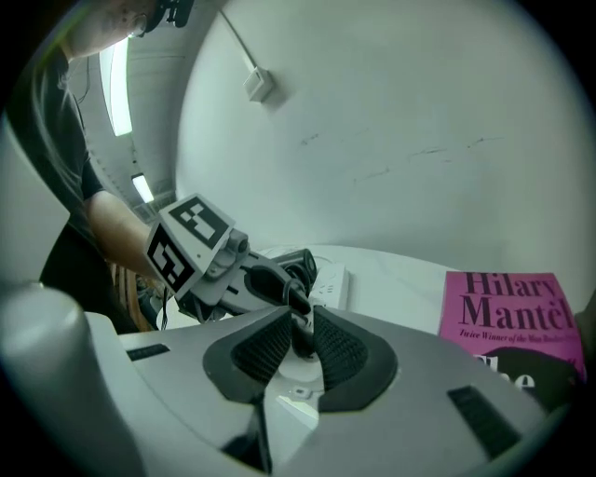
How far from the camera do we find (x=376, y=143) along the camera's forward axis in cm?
24.8

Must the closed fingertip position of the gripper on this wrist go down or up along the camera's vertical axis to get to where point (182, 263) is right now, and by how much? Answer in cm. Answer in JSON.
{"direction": "up", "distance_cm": 3.3}

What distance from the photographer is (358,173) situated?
0.31 meters

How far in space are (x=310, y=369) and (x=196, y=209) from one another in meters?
0.22

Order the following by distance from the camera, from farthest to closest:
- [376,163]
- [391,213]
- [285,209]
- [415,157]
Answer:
[285,209], [391,213], [376,163], [415,157]

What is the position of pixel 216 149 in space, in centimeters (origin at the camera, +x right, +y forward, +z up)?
(-46.5, 64.7, 49.8)

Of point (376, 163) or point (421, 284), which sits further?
point (376, 163)

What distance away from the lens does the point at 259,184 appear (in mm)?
552

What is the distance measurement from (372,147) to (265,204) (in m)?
0.45

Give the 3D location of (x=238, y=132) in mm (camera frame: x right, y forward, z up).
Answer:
(-254, 484, 443)

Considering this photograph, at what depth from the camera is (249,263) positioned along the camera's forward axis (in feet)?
0.57

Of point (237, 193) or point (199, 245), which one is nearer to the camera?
point (199, 245)

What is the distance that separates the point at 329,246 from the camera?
44.1 centimetres

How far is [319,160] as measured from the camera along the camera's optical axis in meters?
0.35

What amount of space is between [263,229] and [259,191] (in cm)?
19.4

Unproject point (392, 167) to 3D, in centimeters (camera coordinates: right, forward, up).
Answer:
(19.9, 25.1, 15.2)

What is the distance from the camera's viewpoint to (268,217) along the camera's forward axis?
2.005 feet

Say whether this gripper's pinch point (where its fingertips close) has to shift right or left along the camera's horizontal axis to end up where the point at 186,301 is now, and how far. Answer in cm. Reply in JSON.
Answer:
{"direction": "left", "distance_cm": 10.8}

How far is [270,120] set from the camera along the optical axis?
37.3 centimetres

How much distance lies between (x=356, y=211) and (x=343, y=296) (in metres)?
0.24

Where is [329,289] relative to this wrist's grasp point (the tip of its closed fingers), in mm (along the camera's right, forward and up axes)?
(53, 103, -27)

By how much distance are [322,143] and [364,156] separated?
0.12 m

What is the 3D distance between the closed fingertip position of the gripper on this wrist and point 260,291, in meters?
0.10

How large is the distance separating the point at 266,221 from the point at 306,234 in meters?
0.23

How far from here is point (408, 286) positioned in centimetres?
18.1

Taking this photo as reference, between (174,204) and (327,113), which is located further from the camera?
(327,113)

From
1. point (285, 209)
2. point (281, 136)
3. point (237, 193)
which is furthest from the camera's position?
point (237, 193)
